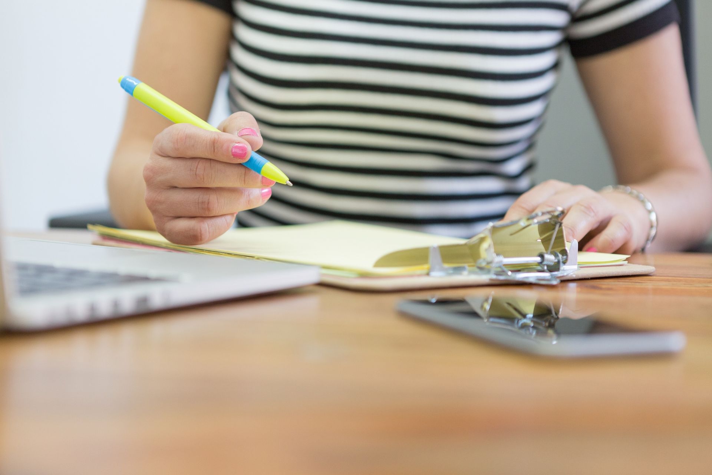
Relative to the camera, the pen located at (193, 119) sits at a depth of 56 cm.
